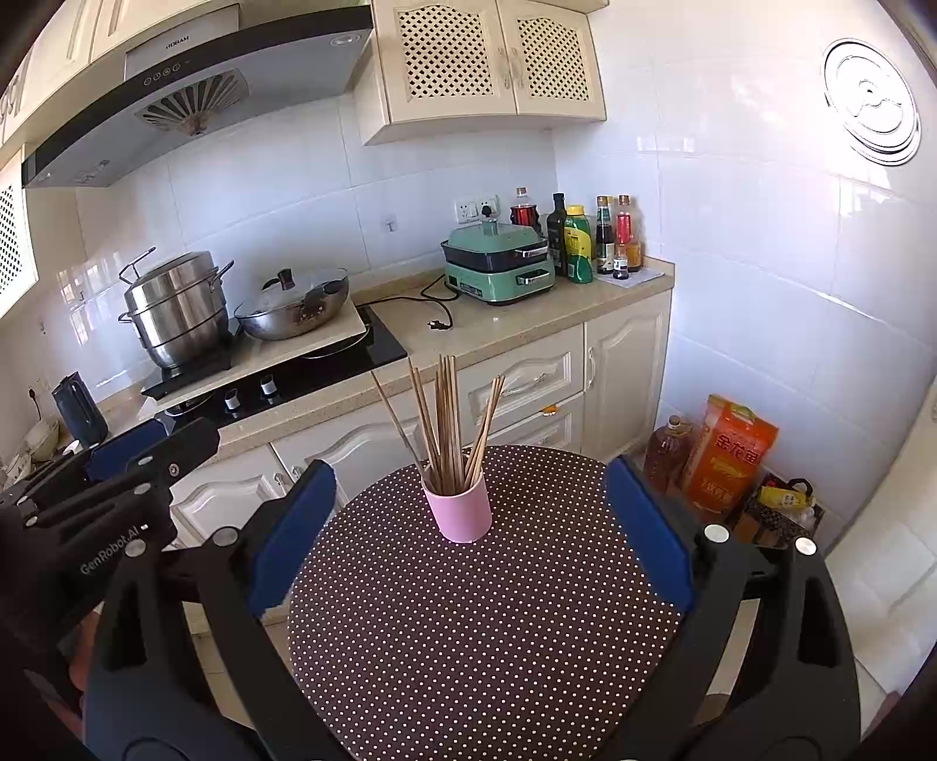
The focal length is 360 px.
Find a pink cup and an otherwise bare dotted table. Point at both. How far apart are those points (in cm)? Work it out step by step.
Pink cup: at (458, 511), depth ≈ 42.8 cm
Otherwise bare dotted table: at (481, 638), depth ≈ 33.3 cm
Offset across the image ≈ 14.0 cm
Depth offset = 42.8 - 33.3 = 9.5 cm
Distance = √(offset across the image² + depth offset²) = √(14.0² + 9.5²) = 16.9 cm
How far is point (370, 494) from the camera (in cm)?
56.5
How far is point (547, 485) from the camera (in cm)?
53.5
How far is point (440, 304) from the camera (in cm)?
102.7
